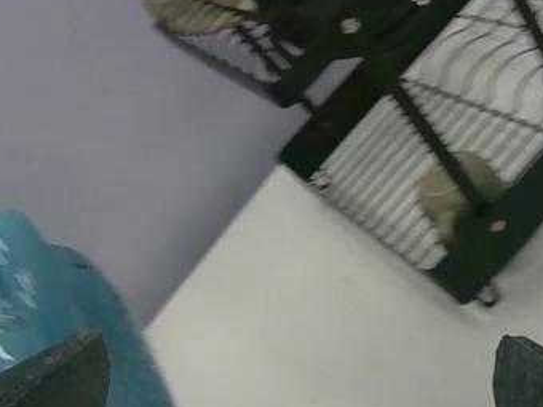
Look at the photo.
**quick check: pixel <313, 302> or pixel <93, 107> closer to cam?
[A] pixel <313, 302>
[B] pixel <93, 107>**
[A]

**What's the range from the camera to pixel <535, 19>?
[A] 85.7cm
[B] 43.5cm**
[B]

**In this picture, how far from the camera is pixel <462, 185>?
[A] 9.6cm
[B] 20.9cm
[C] 45.8cm
[D] 4.4cm**
[C]

**Find the distance between pixel <411, 211> and pixel <462, 185>.
[A] 70.5cm
[B] 149.9cm
[C] 33.2cm
[D] 15.6cm**
[D]

**What's the range from the camera to pixel <494, 281>?
[A] 106.1cm
[B] 51.8cm
[C] 12.3cm
[D] 25.3cm**
[B]

